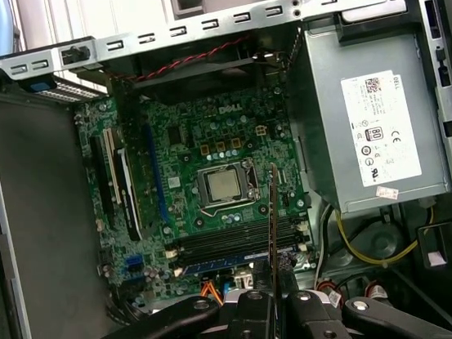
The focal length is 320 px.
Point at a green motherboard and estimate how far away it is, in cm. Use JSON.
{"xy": [180, 171], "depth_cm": 37.3}
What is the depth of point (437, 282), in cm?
29.7
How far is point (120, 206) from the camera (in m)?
0.372
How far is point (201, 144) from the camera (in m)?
0.372
